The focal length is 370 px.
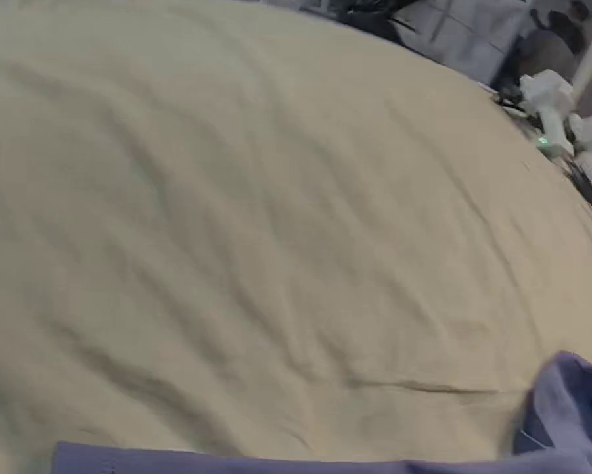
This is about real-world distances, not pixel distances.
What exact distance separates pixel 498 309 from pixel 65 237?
0.241m

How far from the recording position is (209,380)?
0.115 m

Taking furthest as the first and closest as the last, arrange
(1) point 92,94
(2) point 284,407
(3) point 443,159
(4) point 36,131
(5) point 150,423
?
(3) point 443,159 > (1) point 92,94 > (4) point 36,131 > (2) point 284,407 > (5) point 150,423

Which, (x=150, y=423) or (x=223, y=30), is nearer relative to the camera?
(x=150, y=423)

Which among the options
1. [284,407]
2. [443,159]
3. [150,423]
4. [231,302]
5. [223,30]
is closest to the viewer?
[150,423]

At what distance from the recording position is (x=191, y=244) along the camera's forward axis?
6.05 inches

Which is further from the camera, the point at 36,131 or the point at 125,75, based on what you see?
the point at 125,75

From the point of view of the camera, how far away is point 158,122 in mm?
213

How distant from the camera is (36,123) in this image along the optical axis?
0.598ft

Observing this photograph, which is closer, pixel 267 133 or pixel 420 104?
pixel 267 133

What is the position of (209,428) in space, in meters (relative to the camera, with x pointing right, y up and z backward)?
(-0.025, -0.060, -0.104)

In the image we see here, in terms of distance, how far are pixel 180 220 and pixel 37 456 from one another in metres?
0.114

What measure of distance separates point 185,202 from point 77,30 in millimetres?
300

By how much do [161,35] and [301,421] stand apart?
37.7cm

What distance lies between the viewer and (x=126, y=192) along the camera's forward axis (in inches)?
6.40

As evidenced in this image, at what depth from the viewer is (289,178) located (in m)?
0.213

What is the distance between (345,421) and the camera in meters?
0.126

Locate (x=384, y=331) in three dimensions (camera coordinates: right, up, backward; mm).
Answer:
(40, -39, -163)

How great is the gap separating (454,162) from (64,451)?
0.367m

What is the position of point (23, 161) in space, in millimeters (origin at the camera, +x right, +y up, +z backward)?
(-134, 48, -157)

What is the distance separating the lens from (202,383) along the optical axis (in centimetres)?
11.4

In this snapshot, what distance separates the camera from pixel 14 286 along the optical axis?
109mm

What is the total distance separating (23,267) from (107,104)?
14.0 centimetres
